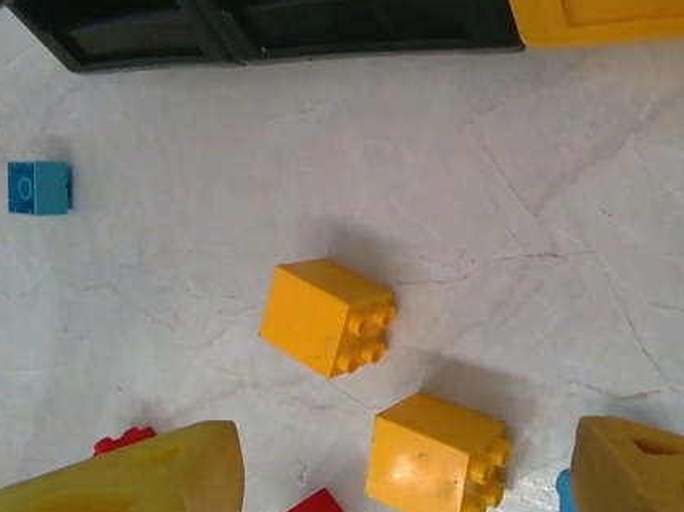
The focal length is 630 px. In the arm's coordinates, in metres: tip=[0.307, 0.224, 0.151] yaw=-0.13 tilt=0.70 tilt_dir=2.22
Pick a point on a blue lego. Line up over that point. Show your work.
Blue lego: at (39, 182)
Where the gripper would land: (618, 324)
Error right in the picture ≈ -0.312 m
Error up in the picture ≈ 0.063 m
Picture right, in the arm's axes = (cos(yaw), sin(yaw)) = (cos(-0.13), sin(-0.13)) = (0.992, -0.130)
Picture up, in the arm's axes = (-sin(yaw), cos(yaw)) = (0.130, 0.992)
Move = error right × picture right + error up × picture up = -0.312 × (0.992, -0.130) + 0.063 × (0.130, 0.992) = (-0.301, 0.103) m
Target = tip + move = (0.307, 0.224) + (-0.301, 0.103) = (0.006, 0.327) m
Length of the move = √((-0.301)² + 0.103²) = 0.318 m
Lined up to begin with (within 0.02 m)? 0.318 ≥ 0.02, so no
